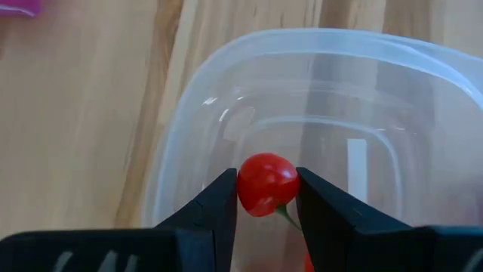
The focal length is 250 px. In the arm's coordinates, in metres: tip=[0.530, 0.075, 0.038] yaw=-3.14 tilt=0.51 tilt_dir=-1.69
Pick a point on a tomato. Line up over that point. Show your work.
Tomato: pixel (267, 178)
Spot straight below the gripper: (268, 179)
Offset right in the image ≈ -0.003 m
Offset up in the image ≈ 0.000 m
Image right, in the arm's axes = (cos(yaw), sin(yaw)) = (cos(-3.14), sin(-3.14)) = (-1.000, -0.002)
Image up, in the arm's axes = (-sin(yaw), cos(yaw)) = (0.002, -1.000)
Move = offset right · image right + offset up · image up = -0.003 · (-1.000, -0.002) + 0.000 · (0.002, -1.000) = (0.003, 0.000) m
Target = tip + move = (0.530, 0.075) + (0.003, 0.000) = (0.533, 0.075) m
Length of the move = √(0.003² + 0.000²) = 0.003 m
Already lined up (within 0.02 m)? 0.003 < 0.02, so yes
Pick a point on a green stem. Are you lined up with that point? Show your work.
Green stem: pixel (281, 210)
Spot straight below the gripper: (268, 179)
Offset right in the image ≈ 0.004 m
Offset up in the image ≈ -0.013 m
Image right, in the arm's axes = (cos(yaw), sin(yaw)) = (cos(-3.14), sin(-3.14)) = (-1.000, -0.002)
Image up, in the arm's axes = (-sin(yaw), cos(yaw)) = (0.002, -1.000)
Move = offset right · image right + offset up · image up = 0.004 · (-1.000, -0.002) + (-0.013) · (0.002, -1.000) = (-0.004, 0.013) m
Target = tip + move = (0.530, 0.075) + (-0.004, 0.013) = (0.526, 0.088) m
Length of the move = √((-0.004)² + 0.013²) = 0.014 m
Lined up (within 0.02 m)? 0.014 < 0.02, so yes
